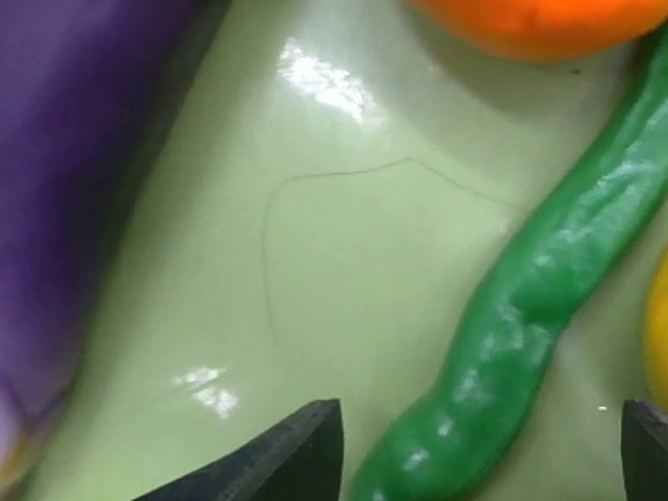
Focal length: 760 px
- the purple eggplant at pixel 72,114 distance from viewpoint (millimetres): 157
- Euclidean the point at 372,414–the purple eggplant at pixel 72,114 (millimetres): 91
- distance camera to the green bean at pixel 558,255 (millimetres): 156
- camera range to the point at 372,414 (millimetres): 181
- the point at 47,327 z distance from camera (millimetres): 168
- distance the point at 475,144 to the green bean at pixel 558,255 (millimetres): 37
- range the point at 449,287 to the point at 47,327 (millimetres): 85
